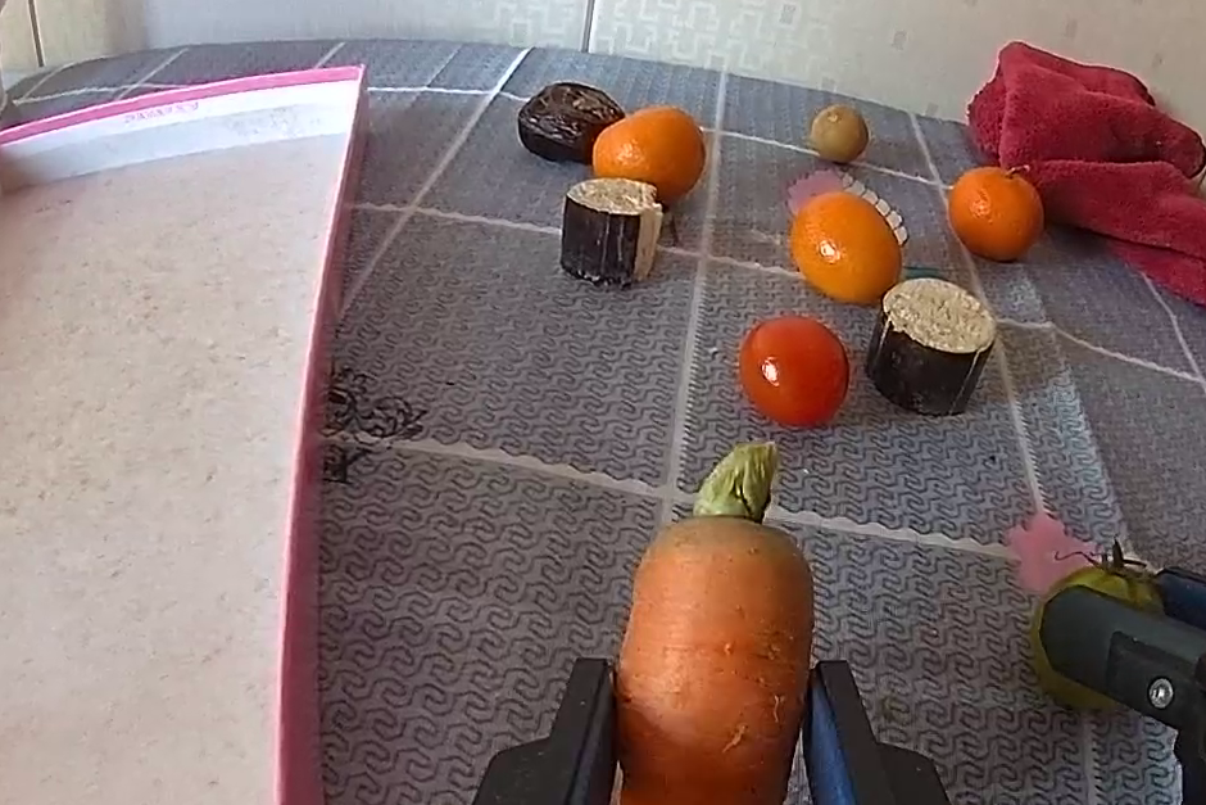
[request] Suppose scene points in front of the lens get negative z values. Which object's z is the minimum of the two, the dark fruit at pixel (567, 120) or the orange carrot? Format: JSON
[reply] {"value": "the dark fruit"}
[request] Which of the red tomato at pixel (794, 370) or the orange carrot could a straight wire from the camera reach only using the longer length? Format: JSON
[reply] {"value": "the red tomato"}
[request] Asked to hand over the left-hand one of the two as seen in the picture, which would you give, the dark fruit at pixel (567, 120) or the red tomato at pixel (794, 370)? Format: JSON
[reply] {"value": "the dark fruit"}
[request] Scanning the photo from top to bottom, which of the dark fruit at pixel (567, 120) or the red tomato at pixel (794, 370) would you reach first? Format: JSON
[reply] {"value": "the dark fruit"}
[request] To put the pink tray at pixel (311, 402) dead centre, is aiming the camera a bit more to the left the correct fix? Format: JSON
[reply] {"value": "yes"}
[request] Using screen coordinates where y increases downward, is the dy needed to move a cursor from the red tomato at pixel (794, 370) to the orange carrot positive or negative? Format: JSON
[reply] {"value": "positive"}
